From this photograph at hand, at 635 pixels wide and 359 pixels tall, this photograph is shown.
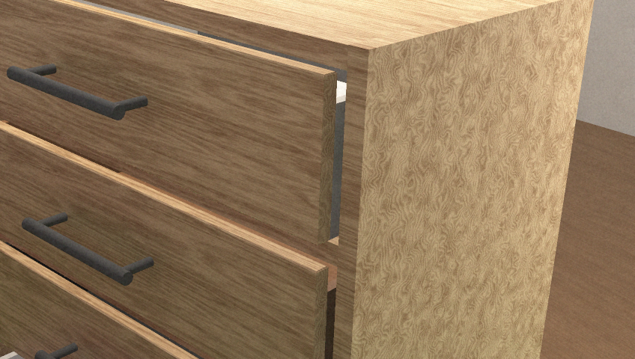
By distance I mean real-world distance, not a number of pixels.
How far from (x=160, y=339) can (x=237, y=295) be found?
129 millimetres

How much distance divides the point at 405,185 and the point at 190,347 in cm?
24.2

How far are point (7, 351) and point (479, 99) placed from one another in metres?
0.621

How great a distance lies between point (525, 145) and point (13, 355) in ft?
1.956

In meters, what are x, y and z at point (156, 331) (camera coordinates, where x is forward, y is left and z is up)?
(0.944, 0.169, -0.159)

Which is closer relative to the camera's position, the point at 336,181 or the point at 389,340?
the point at 336,181

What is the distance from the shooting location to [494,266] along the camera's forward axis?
0.715 metres

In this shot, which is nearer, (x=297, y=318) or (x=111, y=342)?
(x=297, y=318)

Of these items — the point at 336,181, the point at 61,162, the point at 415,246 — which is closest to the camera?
the point at 336,181

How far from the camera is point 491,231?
2.277 ft

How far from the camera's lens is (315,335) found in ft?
1.947

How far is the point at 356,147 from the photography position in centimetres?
53.8

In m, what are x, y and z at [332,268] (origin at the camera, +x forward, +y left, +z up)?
(0.811, -0.014, -0.080)

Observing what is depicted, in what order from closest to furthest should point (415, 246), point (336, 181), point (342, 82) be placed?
point (336, 181) → point (415, 246) → point (342, 82)

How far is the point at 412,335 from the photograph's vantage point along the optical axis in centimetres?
64.6

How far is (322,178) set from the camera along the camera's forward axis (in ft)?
1.809

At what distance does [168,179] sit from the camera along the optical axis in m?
0.654

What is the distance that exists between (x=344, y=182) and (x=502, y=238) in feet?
0.688

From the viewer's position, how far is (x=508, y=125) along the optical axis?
666 mm

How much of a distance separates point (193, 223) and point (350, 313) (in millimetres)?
140

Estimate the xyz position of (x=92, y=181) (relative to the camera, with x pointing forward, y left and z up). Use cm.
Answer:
(72.3, 18.0, -0.2)

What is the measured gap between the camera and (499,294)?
737 millimetres
